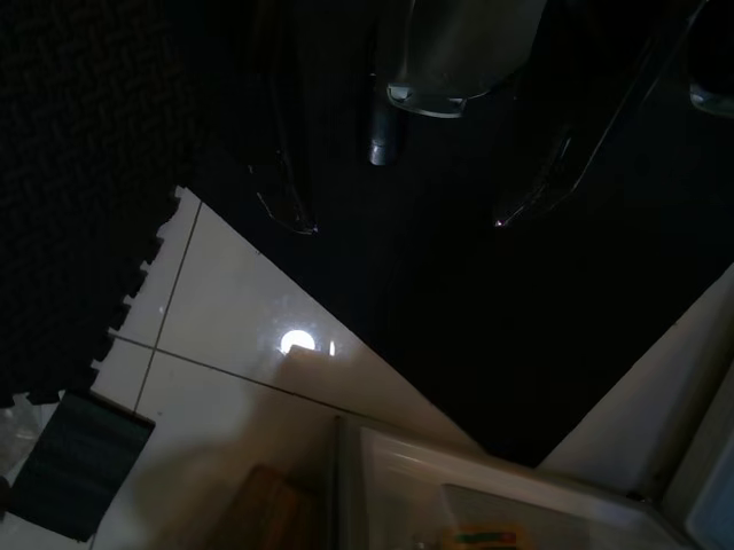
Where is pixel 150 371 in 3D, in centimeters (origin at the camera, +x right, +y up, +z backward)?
(-30.6, -12.7, -63.8)

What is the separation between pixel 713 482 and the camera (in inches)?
25.26

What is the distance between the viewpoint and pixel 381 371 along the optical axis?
0.671m

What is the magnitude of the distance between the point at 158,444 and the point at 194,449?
0.051 metres

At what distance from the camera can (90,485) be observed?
0.635 meters

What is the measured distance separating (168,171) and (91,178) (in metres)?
0.091

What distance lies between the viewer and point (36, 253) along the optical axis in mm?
493

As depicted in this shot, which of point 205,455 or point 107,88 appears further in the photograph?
point 205,455

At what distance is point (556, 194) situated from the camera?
3.29 inches

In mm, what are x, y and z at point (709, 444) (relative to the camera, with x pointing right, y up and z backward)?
(503, -239, -663)

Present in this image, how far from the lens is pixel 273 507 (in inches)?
21.60

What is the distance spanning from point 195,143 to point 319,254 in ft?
0.705

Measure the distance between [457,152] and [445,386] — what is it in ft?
1.111

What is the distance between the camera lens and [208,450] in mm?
660

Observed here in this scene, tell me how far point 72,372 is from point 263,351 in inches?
9.84

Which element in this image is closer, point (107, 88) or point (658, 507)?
point (107, 88)

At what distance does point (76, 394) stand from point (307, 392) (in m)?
0.315

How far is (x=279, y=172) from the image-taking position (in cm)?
8.0

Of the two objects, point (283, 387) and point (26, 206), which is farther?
point (283, 387)

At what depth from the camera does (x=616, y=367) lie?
2.281 feet

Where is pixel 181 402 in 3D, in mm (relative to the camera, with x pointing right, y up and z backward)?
(-266, -173, -648)
